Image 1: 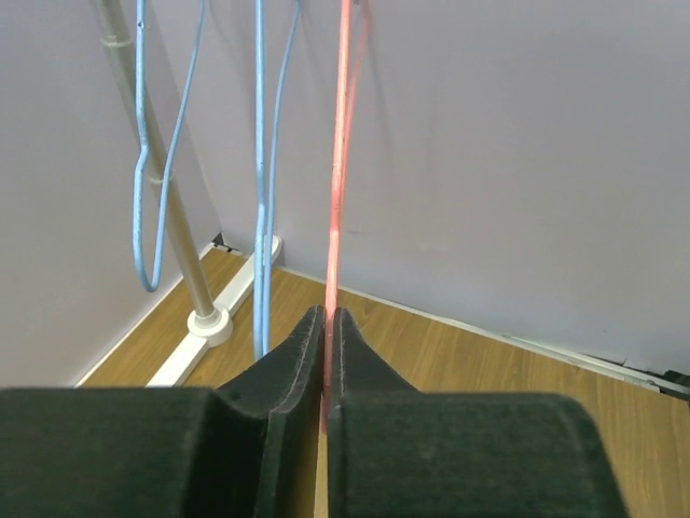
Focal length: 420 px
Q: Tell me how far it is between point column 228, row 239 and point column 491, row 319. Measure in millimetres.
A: ~468 mm
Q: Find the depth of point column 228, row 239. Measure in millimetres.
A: ~760 mm
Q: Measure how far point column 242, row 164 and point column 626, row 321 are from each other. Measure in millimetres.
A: ~568 mm
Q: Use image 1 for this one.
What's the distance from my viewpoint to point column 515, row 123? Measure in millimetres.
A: ~429 mm
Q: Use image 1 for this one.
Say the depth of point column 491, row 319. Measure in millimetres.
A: ~631 mm
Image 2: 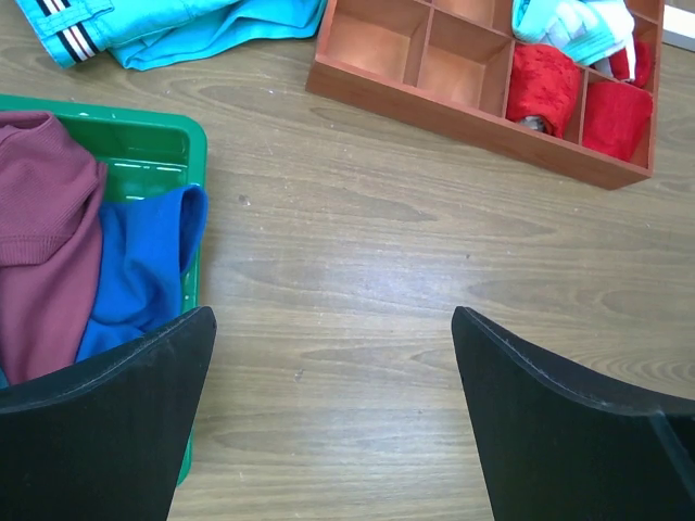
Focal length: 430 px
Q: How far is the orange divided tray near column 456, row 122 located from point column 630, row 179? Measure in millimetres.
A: ~200 mm
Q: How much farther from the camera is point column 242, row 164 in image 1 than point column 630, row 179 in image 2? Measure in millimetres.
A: 191 mm
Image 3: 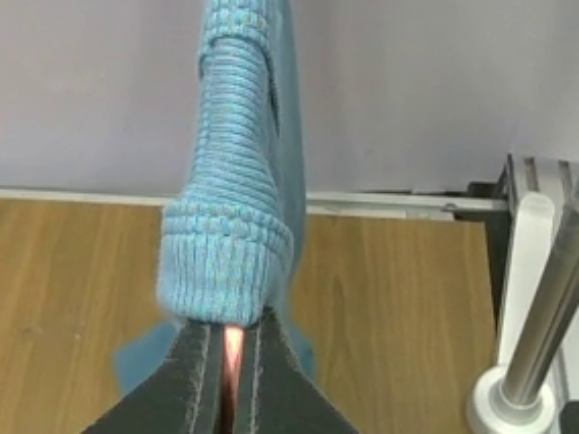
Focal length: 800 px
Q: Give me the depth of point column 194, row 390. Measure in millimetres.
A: ~99 mm
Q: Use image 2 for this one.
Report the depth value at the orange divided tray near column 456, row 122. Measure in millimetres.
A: ~385 mm
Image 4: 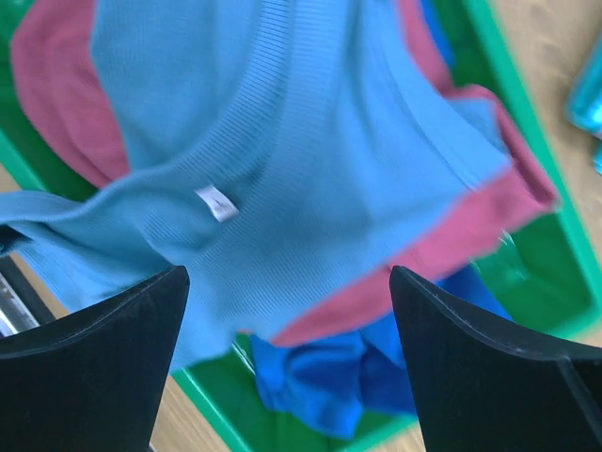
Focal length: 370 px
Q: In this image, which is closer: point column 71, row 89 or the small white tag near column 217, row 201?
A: The small white tag near column 217, row 201
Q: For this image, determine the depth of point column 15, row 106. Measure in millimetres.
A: ~191 mm
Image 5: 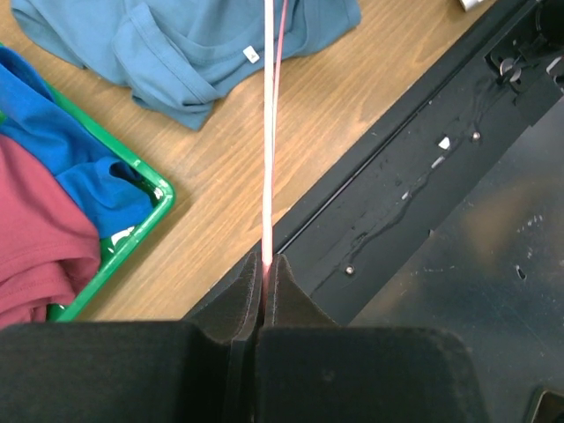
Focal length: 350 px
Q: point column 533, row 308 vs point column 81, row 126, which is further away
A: Point column 533, row 308
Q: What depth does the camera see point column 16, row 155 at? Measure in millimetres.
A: ~333 mm
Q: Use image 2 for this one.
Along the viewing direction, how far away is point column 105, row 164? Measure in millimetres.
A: ~298 mm
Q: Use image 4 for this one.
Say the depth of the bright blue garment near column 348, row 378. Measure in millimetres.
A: ~242 mm
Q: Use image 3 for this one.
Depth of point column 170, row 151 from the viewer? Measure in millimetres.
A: ~702 mm
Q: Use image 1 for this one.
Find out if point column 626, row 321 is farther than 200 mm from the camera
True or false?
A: True
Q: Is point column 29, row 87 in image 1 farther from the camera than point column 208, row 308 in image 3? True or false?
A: True
